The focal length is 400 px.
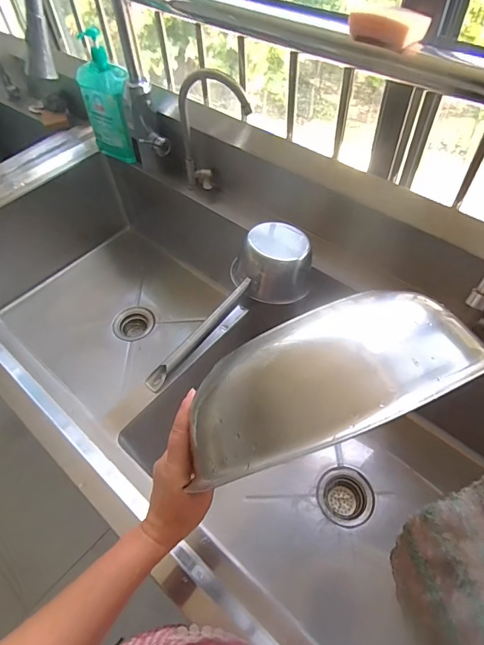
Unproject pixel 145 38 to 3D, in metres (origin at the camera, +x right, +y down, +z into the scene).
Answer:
(-0.210, -0.616, 0.878)

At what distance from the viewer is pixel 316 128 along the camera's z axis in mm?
840

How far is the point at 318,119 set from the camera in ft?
2.73

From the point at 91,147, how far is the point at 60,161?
0.380 ft

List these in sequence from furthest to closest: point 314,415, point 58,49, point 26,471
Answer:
1. point 26,471
2. point 58,49
3. point 314,415

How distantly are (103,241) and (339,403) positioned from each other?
1149 mm

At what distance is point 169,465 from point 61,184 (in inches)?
36.30

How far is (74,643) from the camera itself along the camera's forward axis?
12.78 inches

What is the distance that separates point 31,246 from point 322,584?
1.15 m

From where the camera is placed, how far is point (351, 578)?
0.95m

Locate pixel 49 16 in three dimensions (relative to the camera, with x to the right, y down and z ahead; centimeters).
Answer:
(-54.0, -85.9, 113.8)

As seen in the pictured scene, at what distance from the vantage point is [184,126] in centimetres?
89.9

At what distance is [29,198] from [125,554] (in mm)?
933

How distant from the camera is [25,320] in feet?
3.79

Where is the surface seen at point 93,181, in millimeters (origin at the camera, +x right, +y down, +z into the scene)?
(-413, -393, 1125)

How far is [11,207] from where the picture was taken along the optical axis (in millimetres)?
997

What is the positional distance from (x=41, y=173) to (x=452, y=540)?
1132 millimetres

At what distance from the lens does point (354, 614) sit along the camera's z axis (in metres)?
0.90

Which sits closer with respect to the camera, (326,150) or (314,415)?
(314,415)

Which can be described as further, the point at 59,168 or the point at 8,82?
the point at 8,82

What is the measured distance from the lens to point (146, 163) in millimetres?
1038

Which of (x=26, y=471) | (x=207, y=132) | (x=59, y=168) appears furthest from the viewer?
(x=26, y=471)

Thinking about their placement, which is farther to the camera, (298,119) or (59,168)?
(59,168)
